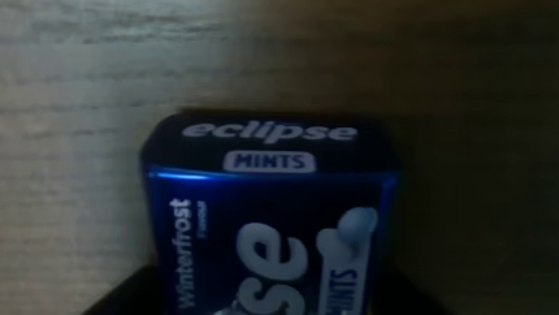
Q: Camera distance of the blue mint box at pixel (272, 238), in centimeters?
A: 6.7
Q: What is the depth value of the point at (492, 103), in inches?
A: 3.1
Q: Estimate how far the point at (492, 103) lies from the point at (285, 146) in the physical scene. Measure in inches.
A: 1.6
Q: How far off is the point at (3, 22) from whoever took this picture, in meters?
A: 0.072
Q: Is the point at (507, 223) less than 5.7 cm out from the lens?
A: No.
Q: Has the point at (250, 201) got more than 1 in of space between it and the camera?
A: Yes.
